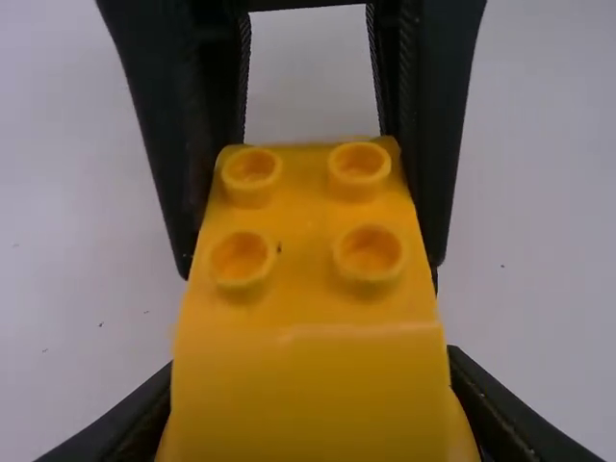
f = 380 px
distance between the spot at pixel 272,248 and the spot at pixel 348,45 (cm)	18
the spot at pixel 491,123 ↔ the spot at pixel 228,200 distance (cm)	14
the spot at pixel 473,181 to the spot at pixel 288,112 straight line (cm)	8
